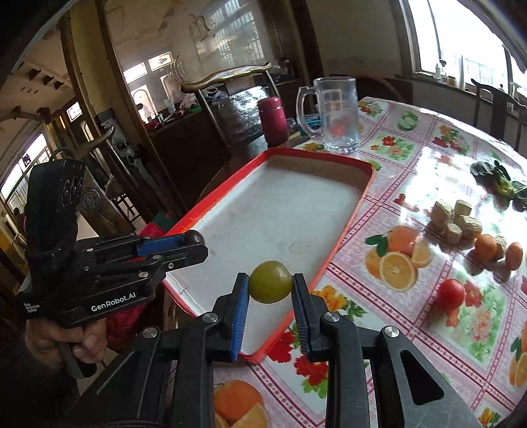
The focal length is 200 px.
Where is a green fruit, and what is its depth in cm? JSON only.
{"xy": [270, 285], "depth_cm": 11.1}
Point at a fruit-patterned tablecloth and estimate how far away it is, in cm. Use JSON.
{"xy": [428, 329], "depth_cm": 12.5}
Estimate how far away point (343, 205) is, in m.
0.262
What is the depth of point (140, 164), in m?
0.981
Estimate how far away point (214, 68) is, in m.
1.239
